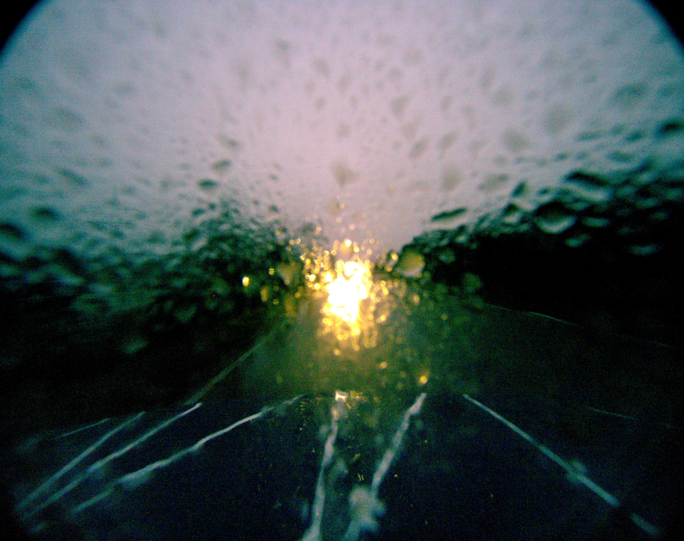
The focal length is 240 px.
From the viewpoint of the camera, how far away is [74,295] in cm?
1916

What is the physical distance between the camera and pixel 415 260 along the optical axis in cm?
3737

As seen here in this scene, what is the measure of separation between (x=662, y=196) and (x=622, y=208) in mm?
1023

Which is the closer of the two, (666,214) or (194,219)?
(666,214)

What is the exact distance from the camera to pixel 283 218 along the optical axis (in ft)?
86.8

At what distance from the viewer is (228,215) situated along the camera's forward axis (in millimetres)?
14642

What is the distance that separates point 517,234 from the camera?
16.1 metres

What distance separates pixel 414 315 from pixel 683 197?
9.90 meters

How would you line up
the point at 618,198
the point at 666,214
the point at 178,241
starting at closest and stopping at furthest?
the point at 666,214 → the point at 618,198 → the point at 178,241

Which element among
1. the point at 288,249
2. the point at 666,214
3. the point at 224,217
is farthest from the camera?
the point at 288,249

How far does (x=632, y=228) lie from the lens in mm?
9012

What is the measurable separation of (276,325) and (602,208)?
14104 millimetres

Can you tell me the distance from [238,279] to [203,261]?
10.5 ft

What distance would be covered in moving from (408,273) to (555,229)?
91.8 ft

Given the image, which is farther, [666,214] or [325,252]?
[325,252]

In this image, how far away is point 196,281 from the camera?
43.7m

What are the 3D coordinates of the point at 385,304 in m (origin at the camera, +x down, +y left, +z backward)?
(1.53, -2.04, -11.57)

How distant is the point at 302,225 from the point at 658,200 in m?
57.6

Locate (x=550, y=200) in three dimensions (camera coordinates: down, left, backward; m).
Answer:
(-4.00, -11.43, -13.29)

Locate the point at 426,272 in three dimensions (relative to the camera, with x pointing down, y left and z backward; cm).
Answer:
(-5, -1121, -3252)

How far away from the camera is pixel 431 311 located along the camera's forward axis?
937cm

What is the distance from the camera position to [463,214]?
83.3 feet

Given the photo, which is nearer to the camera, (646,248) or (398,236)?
(398,236)
